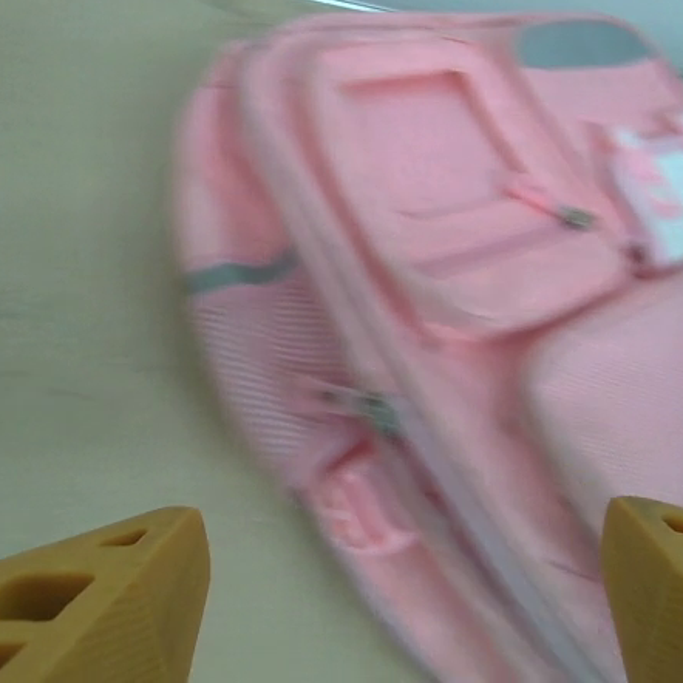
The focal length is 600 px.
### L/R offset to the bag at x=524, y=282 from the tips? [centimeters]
right by 5.2

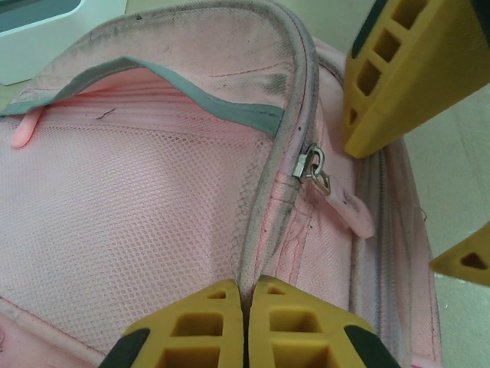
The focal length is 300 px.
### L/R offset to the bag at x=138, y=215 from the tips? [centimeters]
left by 4.5

